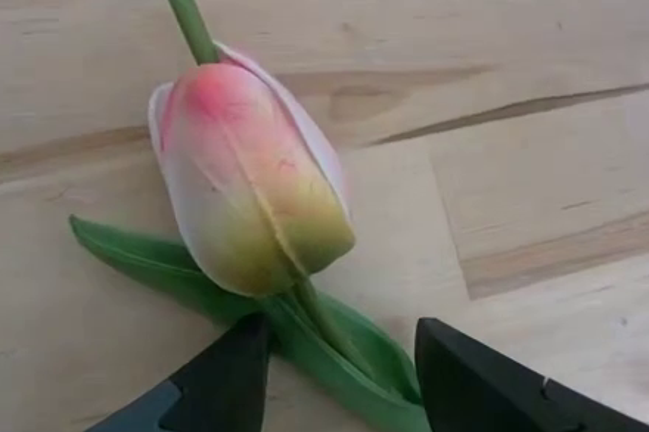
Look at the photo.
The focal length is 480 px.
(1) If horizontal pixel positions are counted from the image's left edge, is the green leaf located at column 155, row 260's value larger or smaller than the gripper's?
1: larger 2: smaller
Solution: 2
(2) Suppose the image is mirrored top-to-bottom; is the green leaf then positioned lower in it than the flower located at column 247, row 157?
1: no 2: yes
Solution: 1
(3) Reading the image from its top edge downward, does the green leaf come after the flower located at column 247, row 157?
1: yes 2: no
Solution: 1
